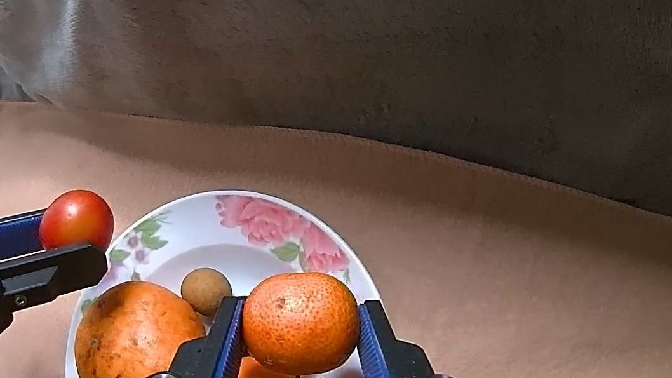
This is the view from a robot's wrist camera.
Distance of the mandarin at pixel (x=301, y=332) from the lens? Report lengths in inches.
4.0

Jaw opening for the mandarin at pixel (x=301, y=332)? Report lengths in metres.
0.033

